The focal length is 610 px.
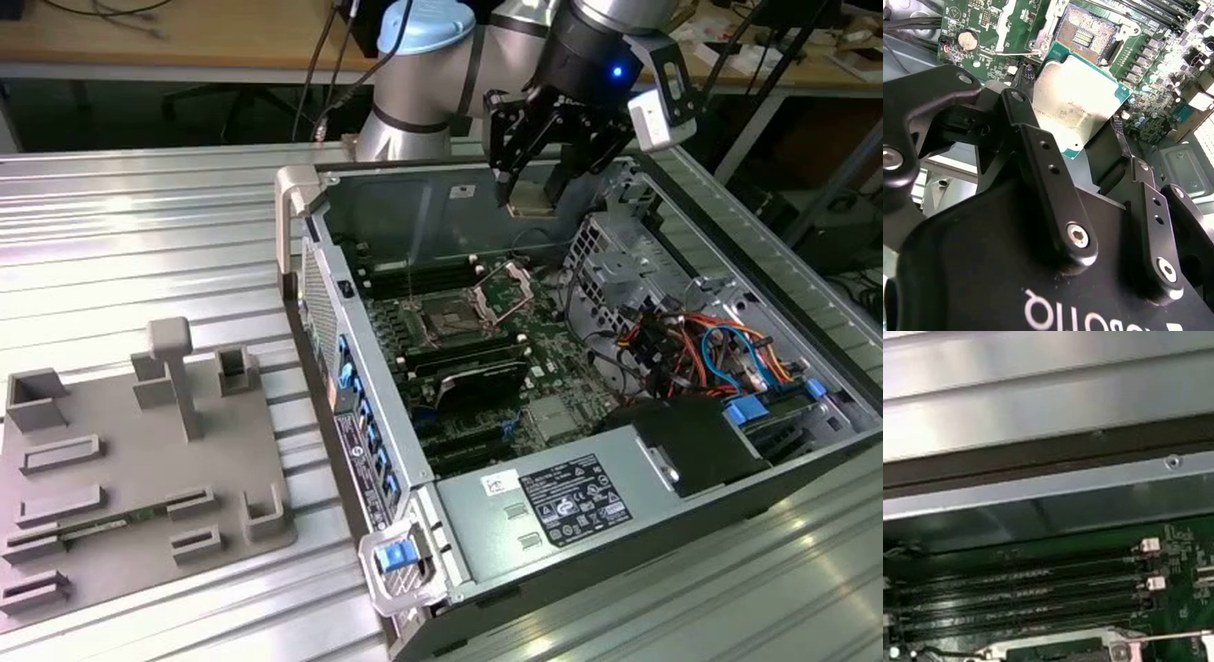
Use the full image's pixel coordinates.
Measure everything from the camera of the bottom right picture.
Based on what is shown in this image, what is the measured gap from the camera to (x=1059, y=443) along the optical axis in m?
0.196

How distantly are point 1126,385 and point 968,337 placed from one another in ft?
0.341

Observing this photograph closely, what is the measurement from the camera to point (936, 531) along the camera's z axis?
1.022 feet

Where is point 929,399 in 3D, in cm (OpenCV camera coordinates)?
(-7.3, -5.9, 38.9)

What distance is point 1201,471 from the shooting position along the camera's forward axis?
19.2cm

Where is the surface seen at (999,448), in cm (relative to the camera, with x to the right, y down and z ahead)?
(-1.6, -1.5, 19.8)

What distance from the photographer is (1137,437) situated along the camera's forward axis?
0.638 ft

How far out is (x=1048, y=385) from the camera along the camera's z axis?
384 millimetres

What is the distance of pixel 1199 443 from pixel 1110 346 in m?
0.208

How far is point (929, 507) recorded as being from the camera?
19.8cm

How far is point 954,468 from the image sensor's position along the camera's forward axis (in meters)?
0.198

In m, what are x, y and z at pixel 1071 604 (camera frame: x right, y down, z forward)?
(0.013, 0.059, 0.332)

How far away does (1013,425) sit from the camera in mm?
380

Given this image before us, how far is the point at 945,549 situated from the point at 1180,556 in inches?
5.19

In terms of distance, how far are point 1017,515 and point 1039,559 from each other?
6.3 centimetres

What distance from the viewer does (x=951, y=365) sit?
15.46 inches

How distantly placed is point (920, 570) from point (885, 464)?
15.3 centimetres

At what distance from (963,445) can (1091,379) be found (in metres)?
0.088
